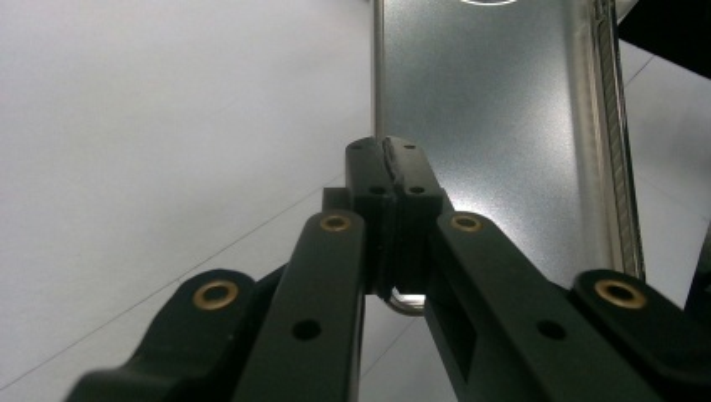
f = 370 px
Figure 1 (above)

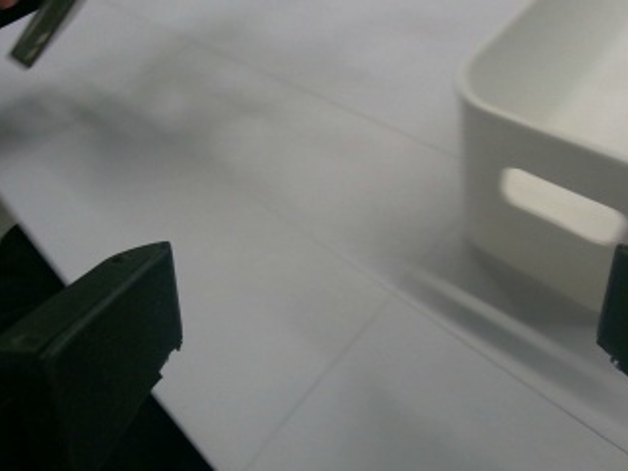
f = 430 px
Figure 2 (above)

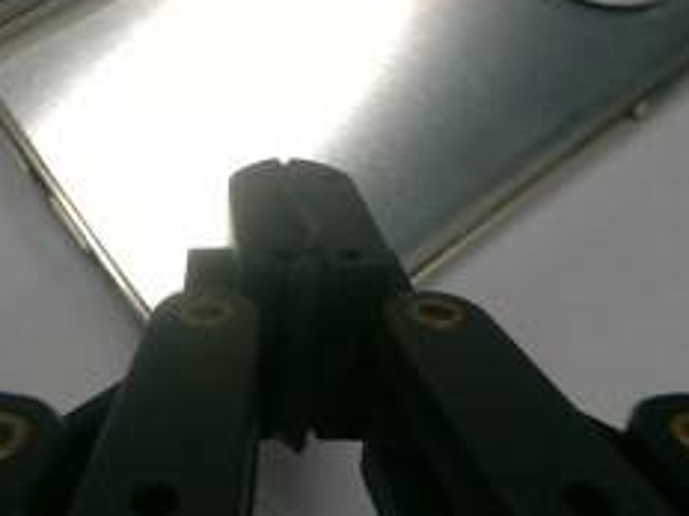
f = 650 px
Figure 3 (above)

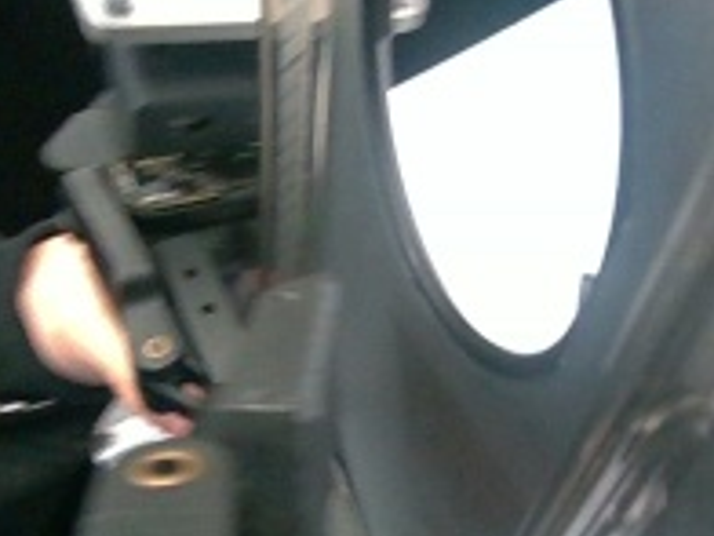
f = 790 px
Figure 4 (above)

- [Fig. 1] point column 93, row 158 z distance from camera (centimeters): 21.0
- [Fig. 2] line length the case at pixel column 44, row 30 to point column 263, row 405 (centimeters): 22.2
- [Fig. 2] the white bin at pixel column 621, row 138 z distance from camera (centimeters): 22.3
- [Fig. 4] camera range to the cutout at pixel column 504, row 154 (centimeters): 41.9
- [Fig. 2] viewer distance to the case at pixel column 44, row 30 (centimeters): 23.4
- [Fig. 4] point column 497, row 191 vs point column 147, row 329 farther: point column 497, row 191
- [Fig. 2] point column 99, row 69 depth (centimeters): 41.2
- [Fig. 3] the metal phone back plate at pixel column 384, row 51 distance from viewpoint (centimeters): 12.9
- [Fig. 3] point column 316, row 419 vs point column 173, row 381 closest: point column 173, row 381
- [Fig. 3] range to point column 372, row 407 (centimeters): 8.1
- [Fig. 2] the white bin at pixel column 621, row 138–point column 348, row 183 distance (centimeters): 15.5
